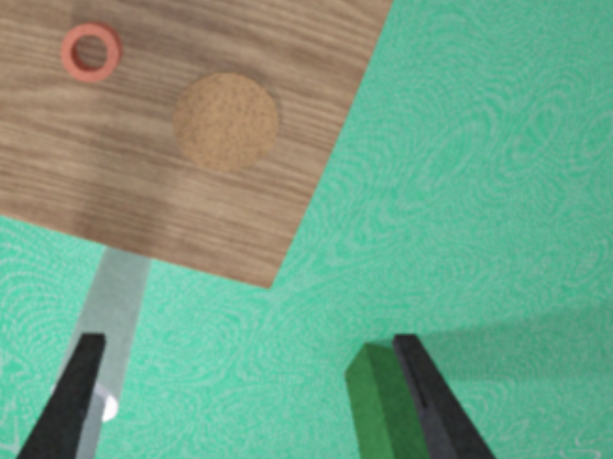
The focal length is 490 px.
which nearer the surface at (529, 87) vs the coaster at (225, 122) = the coaster at (225, 122)
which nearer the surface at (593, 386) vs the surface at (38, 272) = the surface at (38, 272)
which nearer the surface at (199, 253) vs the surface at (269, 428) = the surface at (199, 253)
